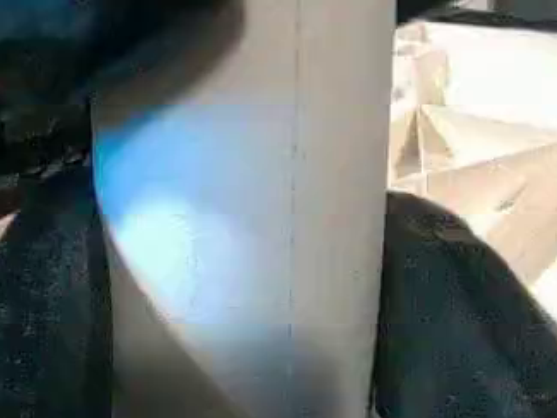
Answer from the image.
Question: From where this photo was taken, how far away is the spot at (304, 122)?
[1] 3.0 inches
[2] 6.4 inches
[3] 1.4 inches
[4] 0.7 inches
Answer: [1] 3.0 inches

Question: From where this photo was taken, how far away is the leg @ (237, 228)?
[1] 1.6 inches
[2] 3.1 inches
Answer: [2] 3.1 inches

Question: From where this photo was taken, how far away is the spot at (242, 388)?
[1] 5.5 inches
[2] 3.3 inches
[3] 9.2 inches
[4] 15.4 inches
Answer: [2] 3.3 inches

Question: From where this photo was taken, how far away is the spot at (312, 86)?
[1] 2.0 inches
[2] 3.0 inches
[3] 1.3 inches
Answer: [2] 3.0 inches

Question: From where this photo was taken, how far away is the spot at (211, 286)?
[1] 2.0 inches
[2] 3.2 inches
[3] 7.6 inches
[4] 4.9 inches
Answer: [2] 3.2 inches

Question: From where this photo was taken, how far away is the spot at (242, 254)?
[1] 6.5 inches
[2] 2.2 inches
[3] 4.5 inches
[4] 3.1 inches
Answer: [4] 3.1 inches

